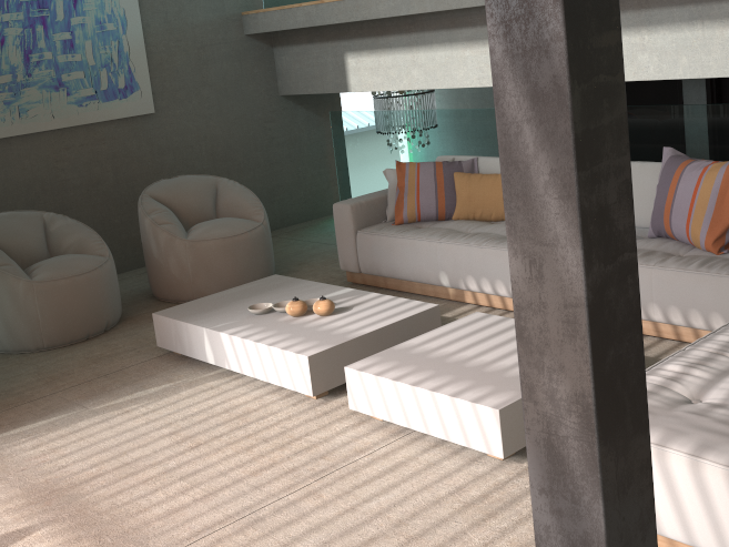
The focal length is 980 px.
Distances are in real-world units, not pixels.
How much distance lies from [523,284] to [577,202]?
155mm

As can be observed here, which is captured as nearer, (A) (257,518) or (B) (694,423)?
(B) (694,423)

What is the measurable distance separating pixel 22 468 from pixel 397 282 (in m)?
2.77

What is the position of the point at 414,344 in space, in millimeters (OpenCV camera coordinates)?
(233, 329, 4634)

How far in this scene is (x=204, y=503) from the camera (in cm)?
388

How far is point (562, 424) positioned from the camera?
1343mm

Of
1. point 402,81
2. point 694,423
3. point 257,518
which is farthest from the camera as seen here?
point 402,81

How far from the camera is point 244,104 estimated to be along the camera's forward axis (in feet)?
28.0

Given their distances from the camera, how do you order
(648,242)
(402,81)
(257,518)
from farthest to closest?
(402,81), (648,242), (257,518)

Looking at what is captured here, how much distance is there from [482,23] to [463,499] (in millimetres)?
4123

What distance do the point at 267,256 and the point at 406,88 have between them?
69.4 inches

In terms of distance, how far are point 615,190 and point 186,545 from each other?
2.72 meters

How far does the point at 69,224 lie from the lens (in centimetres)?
663

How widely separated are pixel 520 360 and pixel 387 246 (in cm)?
498

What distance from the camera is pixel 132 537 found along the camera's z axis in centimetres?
368

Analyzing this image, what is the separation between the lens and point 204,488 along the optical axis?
4.00 meters

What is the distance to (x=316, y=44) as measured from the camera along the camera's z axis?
8.22 meters

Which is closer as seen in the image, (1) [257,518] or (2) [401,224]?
(1) [257,518]

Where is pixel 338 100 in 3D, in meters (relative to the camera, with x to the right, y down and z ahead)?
(-0.24, -1.65, 9.24)

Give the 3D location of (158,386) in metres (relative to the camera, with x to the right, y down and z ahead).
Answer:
(-1.09, 0.59, 5.22)

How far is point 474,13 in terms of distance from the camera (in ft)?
22.5

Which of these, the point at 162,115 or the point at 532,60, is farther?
the point at 162,115

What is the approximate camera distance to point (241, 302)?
5.70 metres
